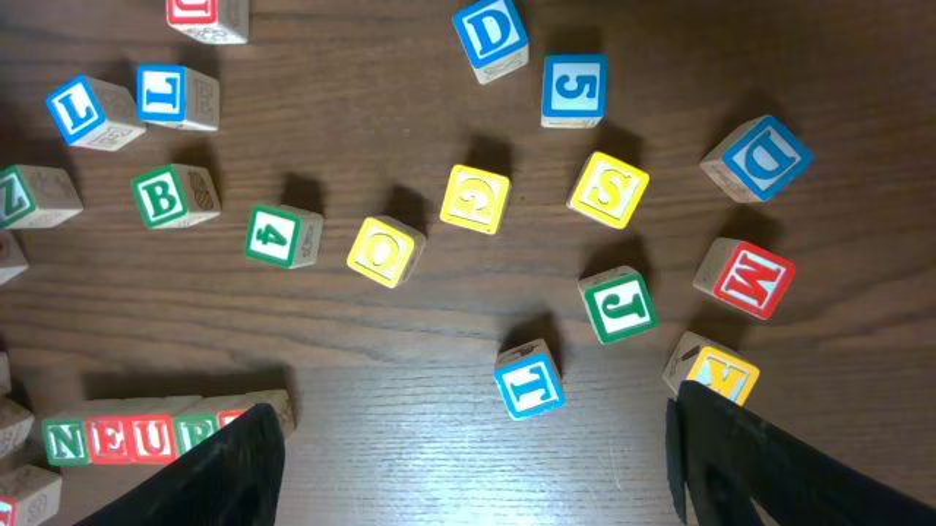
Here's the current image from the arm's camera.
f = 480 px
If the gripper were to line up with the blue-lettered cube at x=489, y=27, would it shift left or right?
right
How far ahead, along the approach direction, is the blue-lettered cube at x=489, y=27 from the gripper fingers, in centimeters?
18.9 centimeters
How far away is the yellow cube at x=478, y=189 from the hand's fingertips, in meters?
0.163 meters
